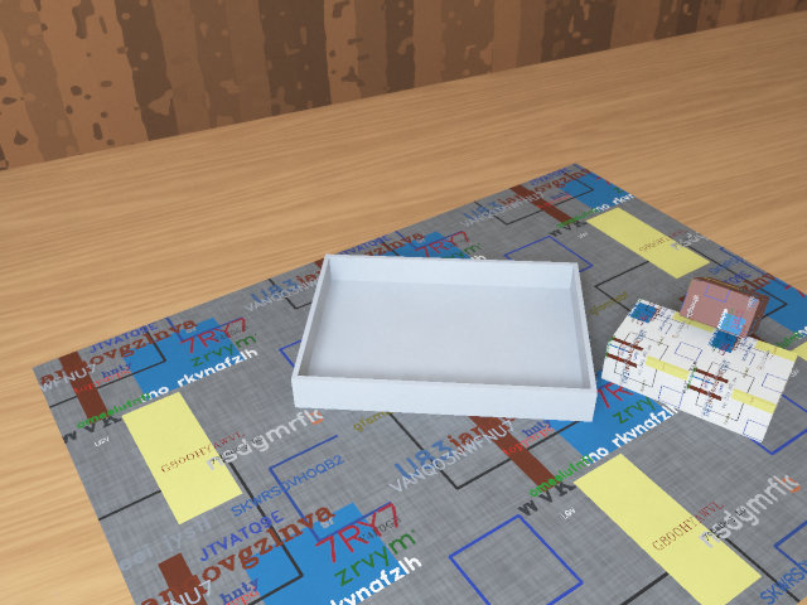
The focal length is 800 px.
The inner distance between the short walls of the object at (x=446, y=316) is 0.18 metres.
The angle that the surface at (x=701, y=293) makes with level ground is 58°.
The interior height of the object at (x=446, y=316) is 0.02 metres.
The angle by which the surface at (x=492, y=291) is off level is 2°.
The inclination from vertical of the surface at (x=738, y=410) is 0°.
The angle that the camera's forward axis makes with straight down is 52°.
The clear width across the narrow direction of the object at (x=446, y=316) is 0.13 metres.
